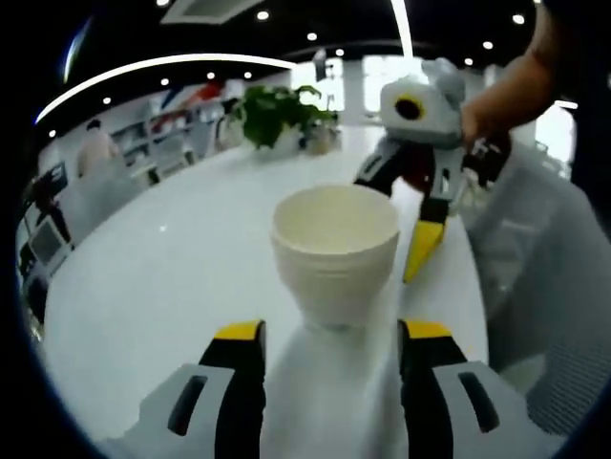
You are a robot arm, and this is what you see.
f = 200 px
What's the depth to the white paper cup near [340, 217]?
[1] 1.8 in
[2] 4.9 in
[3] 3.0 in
2

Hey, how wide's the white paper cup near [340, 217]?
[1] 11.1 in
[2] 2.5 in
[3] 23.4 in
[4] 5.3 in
2

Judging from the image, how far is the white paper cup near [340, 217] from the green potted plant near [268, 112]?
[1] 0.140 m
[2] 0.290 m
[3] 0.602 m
3

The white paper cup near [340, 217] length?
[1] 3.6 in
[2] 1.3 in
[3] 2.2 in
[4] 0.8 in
1

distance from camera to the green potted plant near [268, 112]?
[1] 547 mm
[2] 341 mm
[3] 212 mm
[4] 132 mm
1

